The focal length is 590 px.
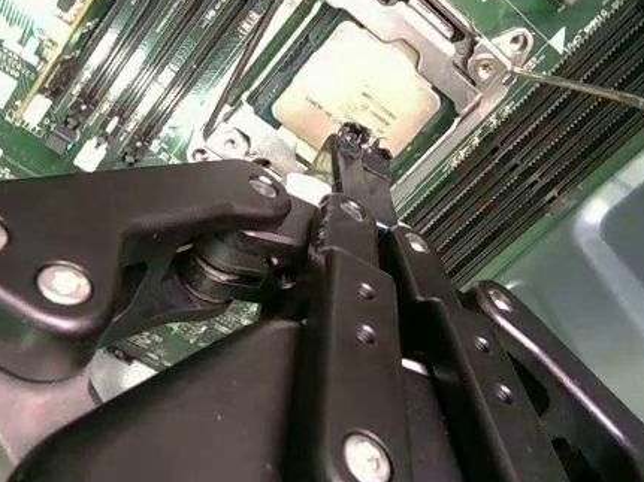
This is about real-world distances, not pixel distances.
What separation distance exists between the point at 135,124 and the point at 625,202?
0.17 m

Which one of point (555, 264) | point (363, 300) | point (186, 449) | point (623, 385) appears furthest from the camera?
point (555, 264)

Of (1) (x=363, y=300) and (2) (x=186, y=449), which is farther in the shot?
(1) (x=363, y=300)

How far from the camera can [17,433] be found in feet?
0.20

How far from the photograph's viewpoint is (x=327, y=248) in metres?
0.10

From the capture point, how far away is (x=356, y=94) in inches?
7.19

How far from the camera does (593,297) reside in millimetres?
194

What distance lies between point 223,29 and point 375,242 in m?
0.10

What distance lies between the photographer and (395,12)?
16.9cm

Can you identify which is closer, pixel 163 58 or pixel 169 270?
pixel 169 270

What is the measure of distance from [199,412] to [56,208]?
34 millimetres

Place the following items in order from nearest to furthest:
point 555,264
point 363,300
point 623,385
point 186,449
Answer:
point 186,449 < point 363,300 < point 623,385 < point 555,264

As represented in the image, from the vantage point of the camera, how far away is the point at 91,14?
170 mm

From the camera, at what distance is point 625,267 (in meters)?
0.19

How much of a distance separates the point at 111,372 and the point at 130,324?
0.19 meters

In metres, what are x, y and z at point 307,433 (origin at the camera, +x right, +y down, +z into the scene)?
(-0.002, 0.021, 0.067)

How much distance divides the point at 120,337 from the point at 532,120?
15.3 cm

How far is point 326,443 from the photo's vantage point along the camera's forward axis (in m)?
0.06

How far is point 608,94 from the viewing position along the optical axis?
14.7cm

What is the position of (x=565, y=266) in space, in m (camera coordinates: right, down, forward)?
(0.085, 0.009, 0.210)

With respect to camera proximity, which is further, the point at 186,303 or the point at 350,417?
the point at 186,303

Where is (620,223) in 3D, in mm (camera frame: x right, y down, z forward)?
(103, -6, 206)
